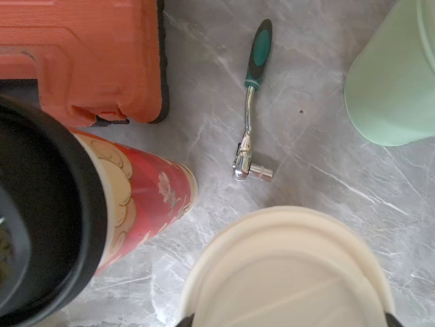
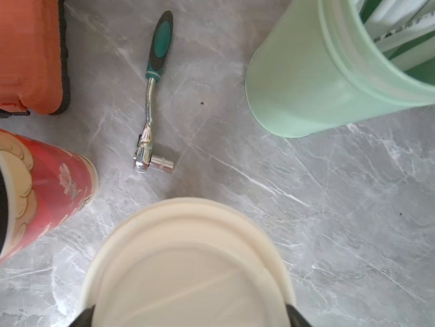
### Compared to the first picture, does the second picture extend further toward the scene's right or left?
right

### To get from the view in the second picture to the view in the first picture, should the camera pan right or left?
left

